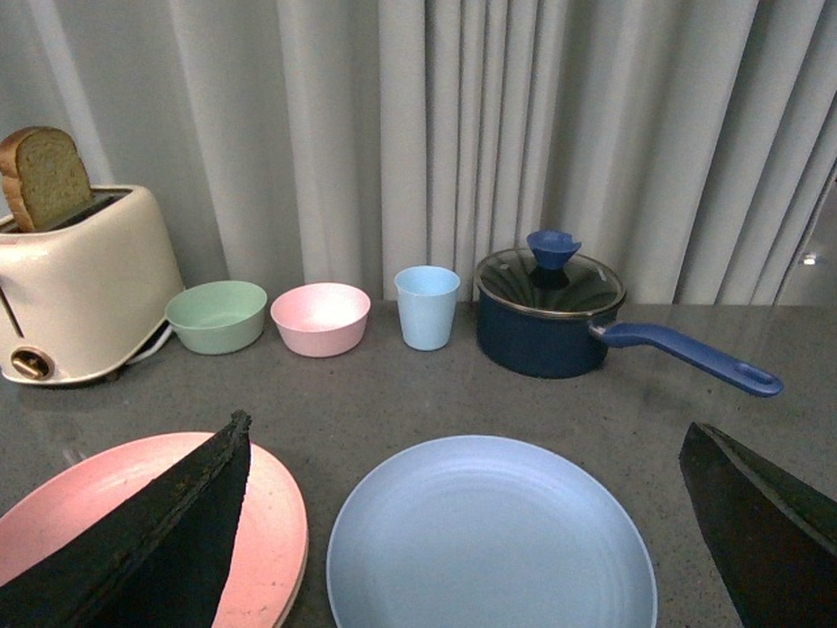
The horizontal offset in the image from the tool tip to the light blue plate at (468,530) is 0.030m right.
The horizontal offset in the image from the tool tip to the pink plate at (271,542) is 0.114m left.
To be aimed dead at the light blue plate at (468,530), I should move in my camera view down.
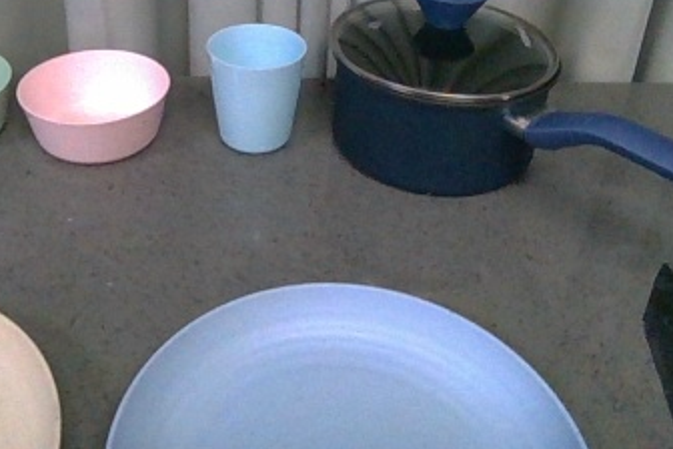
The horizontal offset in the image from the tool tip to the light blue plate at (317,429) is 0.028m right.
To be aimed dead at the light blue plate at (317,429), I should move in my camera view down.
